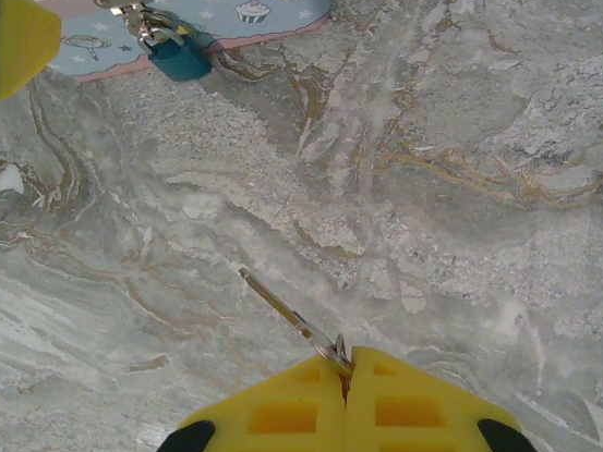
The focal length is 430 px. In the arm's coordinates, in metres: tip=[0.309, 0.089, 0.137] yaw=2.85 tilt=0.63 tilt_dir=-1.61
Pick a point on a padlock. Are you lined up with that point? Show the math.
Padlock: pixel (178, 56)
Spot straight below the gripper: (389, 320)
Error right in the picture ≈ -0.102 m
Error up in the picture ≈ 0.134 m
Picture right, in the arm's axes = (cos(yaw), sin(yaw)) = (cos(2.85), sin(2.85)) = (-0.958, 0.287)
Picture up, in the arm's axes = (-sin(yaw), cos(yaw)) = (-0.287, -0.958)
Move = error right × picture right + error up × picture up = -0.102 × (-0.958, 0.287) + 0.134 × (-0.287, -0.958) = (0.059, -0.158) m
New position = tip + move = (0.309, 0.089) + (0.059, -0.158) = (0.368, -0.069) m
Distance to move = √(0.059² + (-0.158)²) = 0.169 m
Lined up (within 0.02 m)? 0.169 ≥ 0.02, so no
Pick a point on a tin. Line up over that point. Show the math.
Tin: pixel (246, 0)
Spot straight below the gripper: (389, 320)
Error right in the picture ≈ -0.060 m
Error up in the picture ≈ 0.150 m
Picture right, in the arm's axes = (cos(yaw), sin(yaw)) = (cos(2.85), sin(2.85)) = (-0.958, 0.287)
Picture up, in the arm's axes = (-sin(yaw), cos(yaw)) = (-0.287, -0.958)
Move = error right × picture right + error up × picture up = -0.060 × (-0.958, 0.287) + 0.150 × (-0.287, -0.958) = (0.014, -0.161) m
New position = tip + move = (0.309, 0.089) + (0.014, -0.161) = (0.323, -0.072) m
Distance to move = √(0.014² + (-0.161)²) = 0.162 m
Already lined up (within 0.02 m)? 0.162 ≥ 0.02, so no
